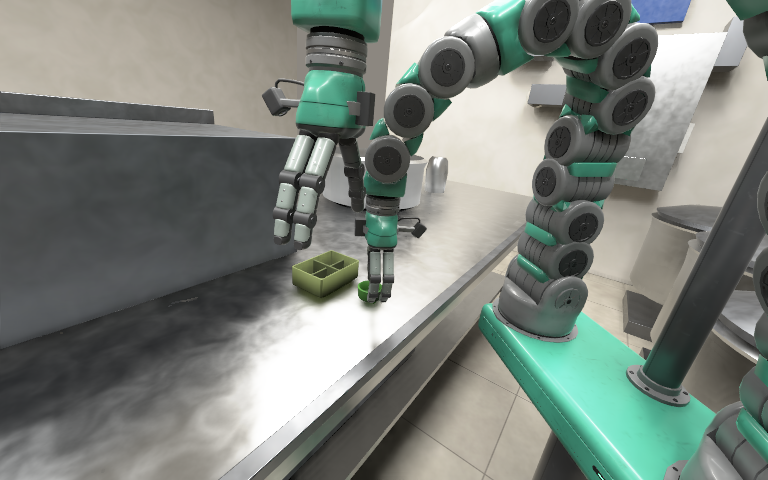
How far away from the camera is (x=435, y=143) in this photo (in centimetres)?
385.2

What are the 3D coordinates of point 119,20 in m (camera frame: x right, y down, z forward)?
(-3.428, -2.845, 4.025)

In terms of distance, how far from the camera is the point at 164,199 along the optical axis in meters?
0.56

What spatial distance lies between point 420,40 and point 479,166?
1645 mm

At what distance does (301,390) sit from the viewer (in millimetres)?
429

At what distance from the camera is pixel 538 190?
24.69 inches

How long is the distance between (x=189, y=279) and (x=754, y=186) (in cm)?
93.4

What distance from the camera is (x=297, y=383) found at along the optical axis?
0.44 m

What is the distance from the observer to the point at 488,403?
5.078 ft

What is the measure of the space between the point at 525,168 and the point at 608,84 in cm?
313.6

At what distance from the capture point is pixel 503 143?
3.39 metres

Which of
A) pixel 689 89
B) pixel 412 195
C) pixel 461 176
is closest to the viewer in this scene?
pixel 412 195

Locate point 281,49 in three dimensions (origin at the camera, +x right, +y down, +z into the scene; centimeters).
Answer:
(-194.8, -362.0, 590.1)

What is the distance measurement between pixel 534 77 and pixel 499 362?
2772mm

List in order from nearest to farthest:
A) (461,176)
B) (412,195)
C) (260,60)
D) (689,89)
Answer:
(412,195)
(689,89)
(461,176)
(260,60)

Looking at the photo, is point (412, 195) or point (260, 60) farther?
point (260, 60)

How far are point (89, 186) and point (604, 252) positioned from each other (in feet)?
12.21

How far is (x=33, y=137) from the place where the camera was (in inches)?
16.25

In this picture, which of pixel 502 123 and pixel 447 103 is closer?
pixel 447 103

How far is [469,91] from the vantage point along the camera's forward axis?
3473 millimetres

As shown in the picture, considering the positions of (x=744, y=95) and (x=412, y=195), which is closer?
(x=412, y=195)

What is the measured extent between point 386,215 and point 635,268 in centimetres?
261.7

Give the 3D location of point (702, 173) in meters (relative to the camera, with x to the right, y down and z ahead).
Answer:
(2.623, -0.548, 2.558)
